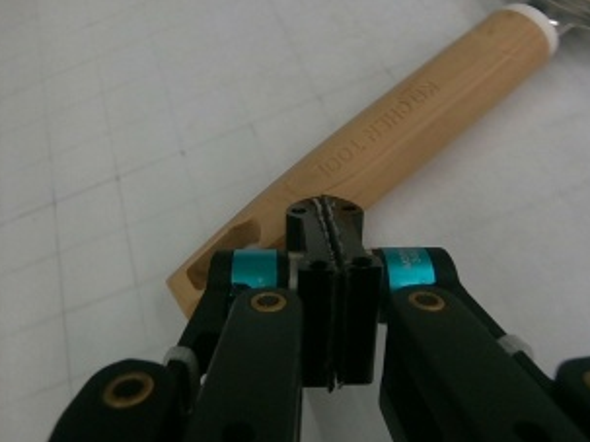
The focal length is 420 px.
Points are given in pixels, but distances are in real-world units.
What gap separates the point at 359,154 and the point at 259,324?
0.060 meters

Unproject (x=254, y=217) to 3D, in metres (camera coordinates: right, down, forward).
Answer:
(-0.010, -0.001, 0.099)

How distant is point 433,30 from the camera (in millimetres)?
140

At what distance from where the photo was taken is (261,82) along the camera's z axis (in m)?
0.143

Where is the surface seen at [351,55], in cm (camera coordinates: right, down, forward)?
(1.9, -5.5, 14.1)

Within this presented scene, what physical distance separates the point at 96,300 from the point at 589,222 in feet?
0.437

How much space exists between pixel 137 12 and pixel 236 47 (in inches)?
2.06

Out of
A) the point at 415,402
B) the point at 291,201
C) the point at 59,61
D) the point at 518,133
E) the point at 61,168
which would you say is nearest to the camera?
the point at 415,402

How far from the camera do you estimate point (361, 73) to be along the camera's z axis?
13.7 centimetres

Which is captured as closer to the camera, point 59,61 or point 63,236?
point 63,236

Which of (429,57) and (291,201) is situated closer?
(291,201)

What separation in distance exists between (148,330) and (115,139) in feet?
0.227

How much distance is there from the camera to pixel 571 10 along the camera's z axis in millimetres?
126

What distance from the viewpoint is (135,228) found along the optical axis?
129 millimetres

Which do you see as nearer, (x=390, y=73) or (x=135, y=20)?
(x=390, y=73)

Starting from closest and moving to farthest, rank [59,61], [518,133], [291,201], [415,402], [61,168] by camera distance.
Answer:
[415,402]
[291,201]
[518,133]
[61,168]
[59,61]

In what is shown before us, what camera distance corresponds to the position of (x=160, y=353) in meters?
0.107

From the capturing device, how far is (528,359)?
61 mm

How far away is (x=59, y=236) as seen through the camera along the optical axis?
0.132 m

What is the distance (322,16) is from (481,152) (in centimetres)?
7.5

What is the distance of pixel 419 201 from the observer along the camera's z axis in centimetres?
11.6

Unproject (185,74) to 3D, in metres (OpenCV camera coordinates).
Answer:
(-0.039, -0.053, 0.150)

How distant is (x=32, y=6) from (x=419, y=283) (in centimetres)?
20.7
